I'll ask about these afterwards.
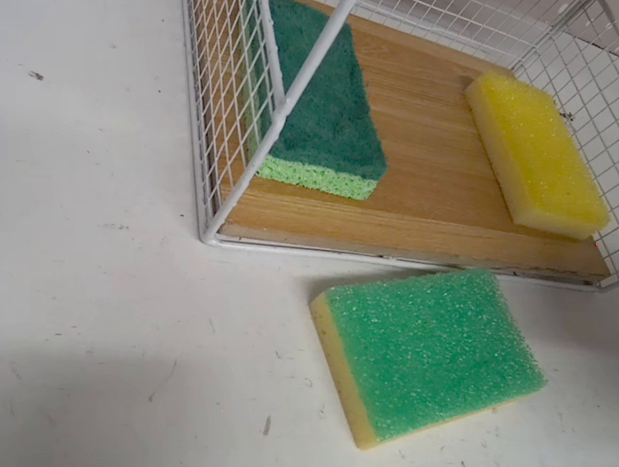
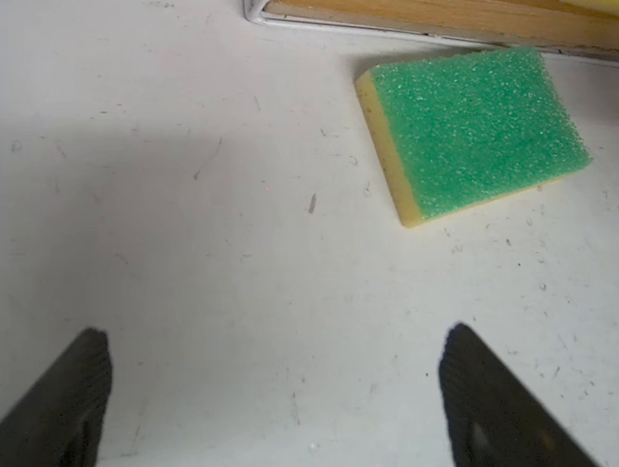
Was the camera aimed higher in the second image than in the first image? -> No.
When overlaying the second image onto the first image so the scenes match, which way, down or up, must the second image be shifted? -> Down.
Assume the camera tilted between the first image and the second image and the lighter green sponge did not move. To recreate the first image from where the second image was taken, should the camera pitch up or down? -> Up.
